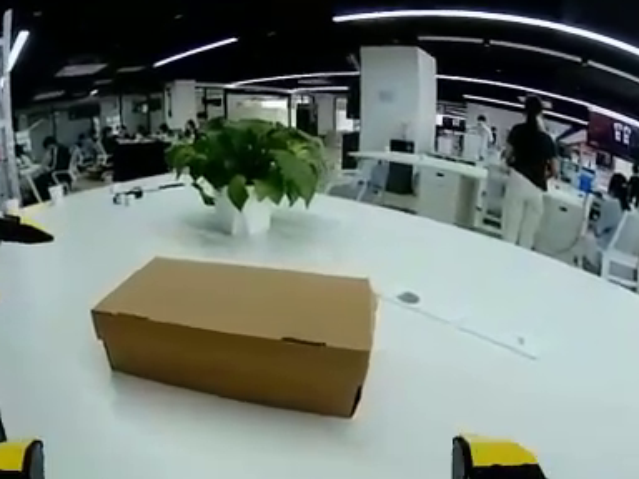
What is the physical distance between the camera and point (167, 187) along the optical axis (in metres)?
1.479

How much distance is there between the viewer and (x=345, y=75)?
6.010 m

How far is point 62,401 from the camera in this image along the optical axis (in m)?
0.283

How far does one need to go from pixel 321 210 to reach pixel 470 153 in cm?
482.4

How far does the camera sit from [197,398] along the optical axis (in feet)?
1.086

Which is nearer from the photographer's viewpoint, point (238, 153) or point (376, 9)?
point (238, 153)

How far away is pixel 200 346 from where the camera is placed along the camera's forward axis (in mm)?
317

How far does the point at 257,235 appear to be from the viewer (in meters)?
0.863

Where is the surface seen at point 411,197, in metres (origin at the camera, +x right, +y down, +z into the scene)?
(1.390, -0.651, 5.121)

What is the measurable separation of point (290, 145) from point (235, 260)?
30.3cm

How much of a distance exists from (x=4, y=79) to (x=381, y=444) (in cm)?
250.7

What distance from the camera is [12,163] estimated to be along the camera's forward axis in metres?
1.478

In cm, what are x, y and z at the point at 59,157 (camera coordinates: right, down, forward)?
(-407.4, -152.5, 444.0)

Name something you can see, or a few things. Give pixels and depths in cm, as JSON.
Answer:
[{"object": "potted plant", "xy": [248, 173], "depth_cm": 76.4}]

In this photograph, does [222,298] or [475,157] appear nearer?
[222,298]

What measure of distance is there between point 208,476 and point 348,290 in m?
0.252

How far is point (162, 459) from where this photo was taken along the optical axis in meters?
0.247

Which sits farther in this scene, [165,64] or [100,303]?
[165,64]
